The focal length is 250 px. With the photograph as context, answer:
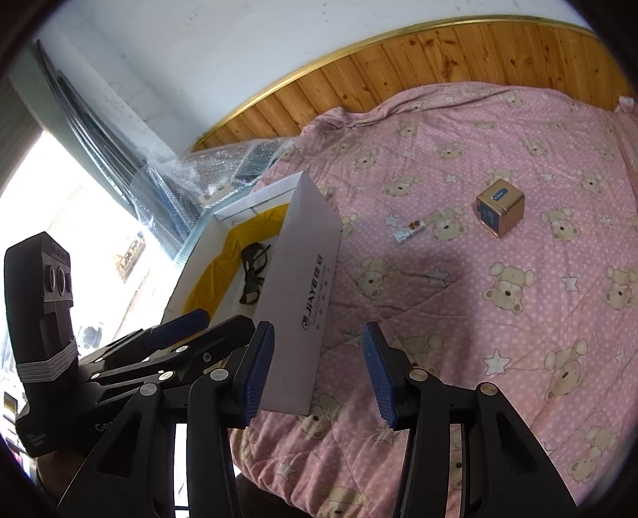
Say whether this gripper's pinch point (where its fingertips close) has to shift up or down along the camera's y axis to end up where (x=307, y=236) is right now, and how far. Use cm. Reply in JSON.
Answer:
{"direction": "up", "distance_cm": 7.1}

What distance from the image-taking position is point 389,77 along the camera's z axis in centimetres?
46.5

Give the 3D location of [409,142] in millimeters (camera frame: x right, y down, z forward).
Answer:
(197, -255, 444)

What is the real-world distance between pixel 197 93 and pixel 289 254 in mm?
855

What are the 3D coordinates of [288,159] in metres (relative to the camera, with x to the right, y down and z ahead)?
(-0.073, -0.282, 0.620)

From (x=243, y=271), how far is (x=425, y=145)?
449 millimetres

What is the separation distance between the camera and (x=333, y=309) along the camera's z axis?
0.33 meters

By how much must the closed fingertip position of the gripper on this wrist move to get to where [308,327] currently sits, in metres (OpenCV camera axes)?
(-0.010, 0.038, 0.153)

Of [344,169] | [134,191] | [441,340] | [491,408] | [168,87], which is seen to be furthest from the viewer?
[134,191]

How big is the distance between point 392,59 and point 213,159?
2.251 ft

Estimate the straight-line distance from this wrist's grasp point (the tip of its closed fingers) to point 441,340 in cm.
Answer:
16.7

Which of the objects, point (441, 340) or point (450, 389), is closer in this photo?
point (450, 389)

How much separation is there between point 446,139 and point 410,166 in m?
0.11

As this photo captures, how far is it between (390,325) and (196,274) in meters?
0.33

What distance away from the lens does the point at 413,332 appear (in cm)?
24.9

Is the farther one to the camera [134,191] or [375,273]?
[134,191]

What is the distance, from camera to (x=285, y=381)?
233 mm

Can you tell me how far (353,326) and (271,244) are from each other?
0.26m

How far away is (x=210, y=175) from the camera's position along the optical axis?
0.83m

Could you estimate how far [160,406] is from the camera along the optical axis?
0.06m

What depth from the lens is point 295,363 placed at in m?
0.25

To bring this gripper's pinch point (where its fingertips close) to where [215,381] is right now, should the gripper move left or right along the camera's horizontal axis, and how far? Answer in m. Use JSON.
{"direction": "left", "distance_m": 0.035}

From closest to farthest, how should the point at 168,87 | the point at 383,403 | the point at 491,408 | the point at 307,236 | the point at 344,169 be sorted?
1. the point at 491,408
2. the point at 383,403
3. the point at 307,236
4. the point at 344,169
5. the point at 168,87

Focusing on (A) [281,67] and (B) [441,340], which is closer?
(B) [441,340]

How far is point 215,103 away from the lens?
71.1cm

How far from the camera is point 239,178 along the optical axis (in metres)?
0.78

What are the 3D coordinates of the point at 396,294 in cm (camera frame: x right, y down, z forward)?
(9.8, 3.7, 28.7)
